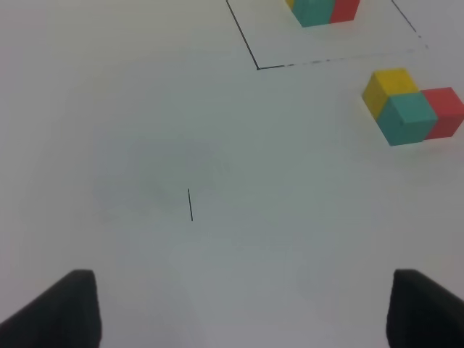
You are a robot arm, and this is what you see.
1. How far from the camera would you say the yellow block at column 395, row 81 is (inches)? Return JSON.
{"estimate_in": 19}
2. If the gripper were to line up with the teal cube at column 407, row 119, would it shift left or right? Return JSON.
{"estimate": "right"}
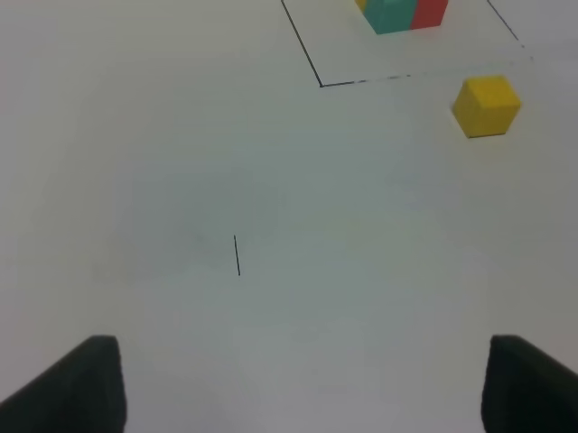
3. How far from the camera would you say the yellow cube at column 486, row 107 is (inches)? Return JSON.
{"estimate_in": 19}
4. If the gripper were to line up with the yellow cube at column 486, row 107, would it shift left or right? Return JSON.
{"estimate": "right"}
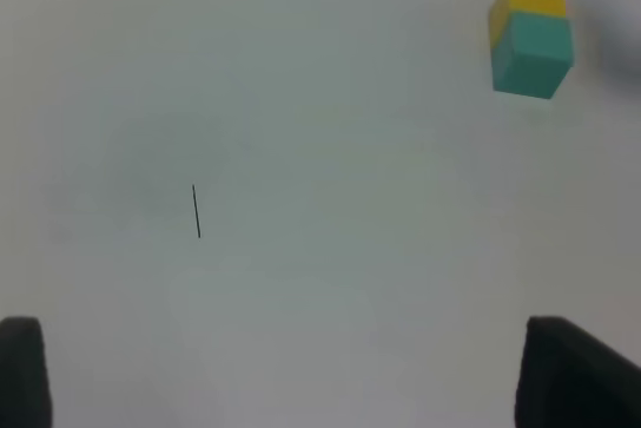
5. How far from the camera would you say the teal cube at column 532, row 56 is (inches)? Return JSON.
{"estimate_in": 18}
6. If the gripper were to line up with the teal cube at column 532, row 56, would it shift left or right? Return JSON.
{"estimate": "right"}
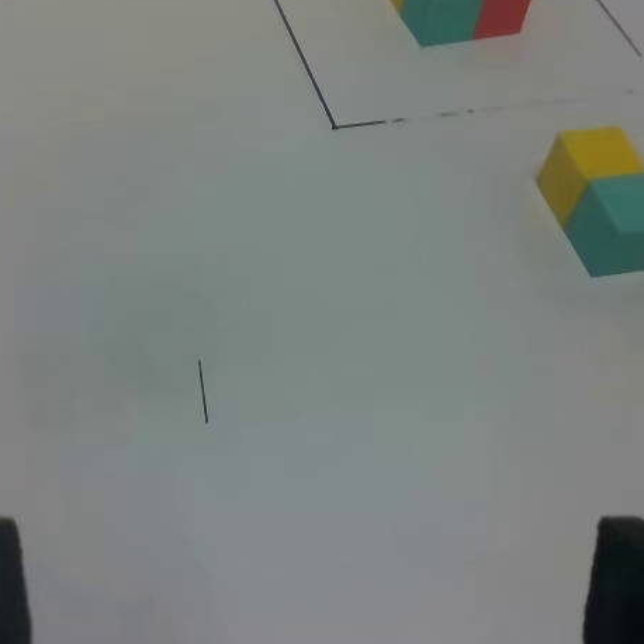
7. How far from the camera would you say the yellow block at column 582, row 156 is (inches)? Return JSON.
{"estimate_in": 19}
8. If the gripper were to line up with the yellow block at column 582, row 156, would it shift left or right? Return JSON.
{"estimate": "right"}
